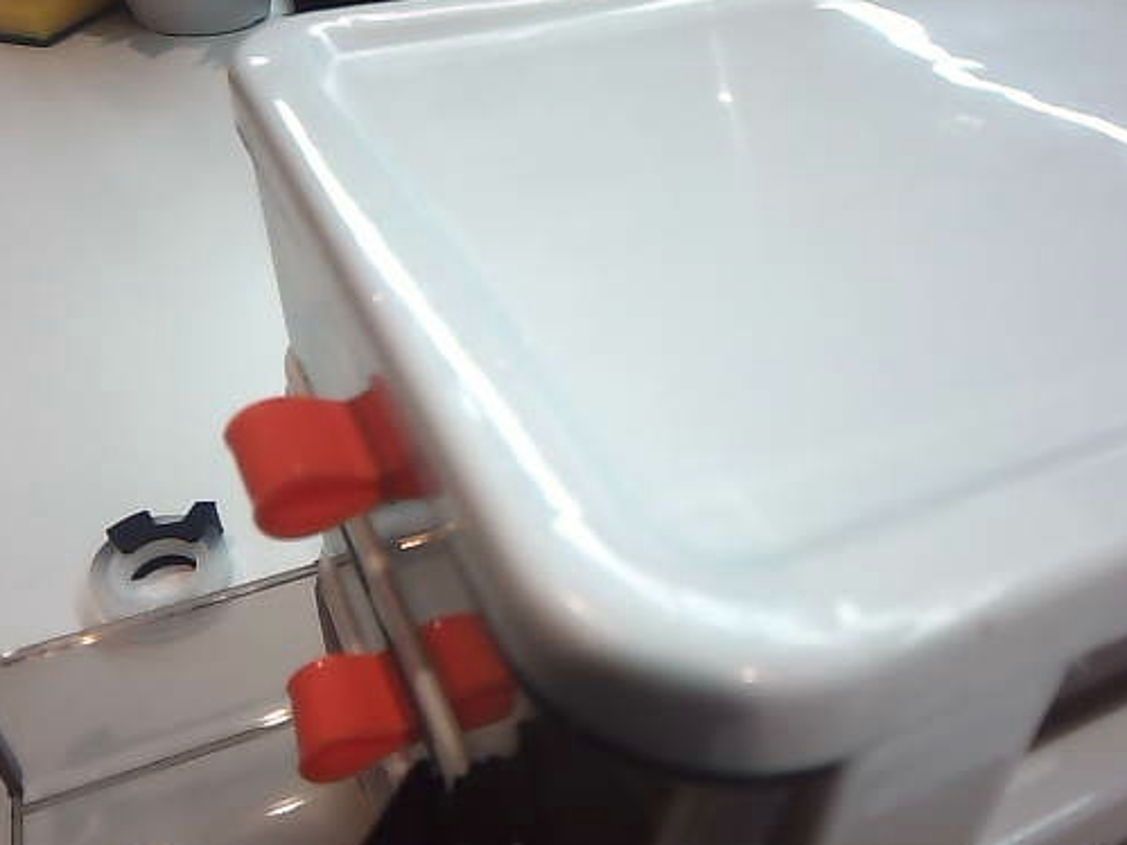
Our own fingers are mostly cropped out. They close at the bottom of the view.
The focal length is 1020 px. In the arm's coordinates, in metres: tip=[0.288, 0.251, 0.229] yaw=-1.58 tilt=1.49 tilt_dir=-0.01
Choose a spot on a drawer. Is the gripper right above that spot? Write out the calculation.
Drawer: at (762, 274)
Going straight down, the gripper lands at: (452, 805)
Gap right in the picture: about 0.028 m
Gap up in the picture: about 0.036 m
Picture right, in the arm's axes = (cos(yaw), sin(yaw)) = (cos(-1.58), sin(-1.58)) = (-0.009, -1.000)
Picture up, in the arm's axes = (-sin(yaw), cos(yaw)) = (1.000, -0.009)
Move = gap right * picture right + gap up * picture up = 0.028 * (-0.009, -1.000) + 0.036 * (1.000, -0.009) = (0.036, -0.028) m
Goal = tip + move = (0.288, 0.251) + (0.036, -0.028) = (0.324, 0.223) m
Distance to move = sqrt(0.036^2 + (-0.028)^2) = 0.046 m
Lined up (within 0.02 m)? 0.046 >= 0.02, so no
